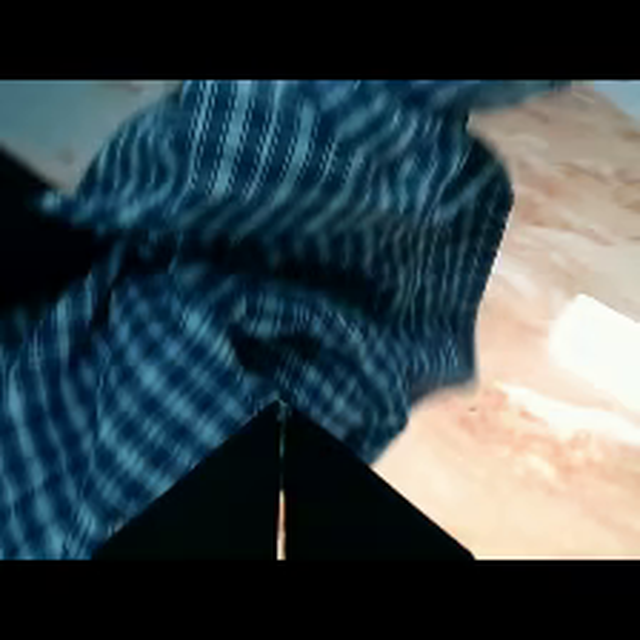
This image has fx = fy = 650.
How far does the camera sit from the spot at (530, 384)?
19.2 inches
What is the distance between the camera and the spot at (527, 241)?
20.5 inches
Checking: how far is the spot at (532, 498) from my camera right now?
18.3 inches
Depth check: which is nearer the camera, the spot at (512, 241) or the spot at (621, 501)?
The spot at (621, 501)
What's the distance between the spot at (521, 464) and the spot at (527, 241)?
7.0 inches
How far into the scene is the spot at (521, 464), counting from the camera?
18.7 inches
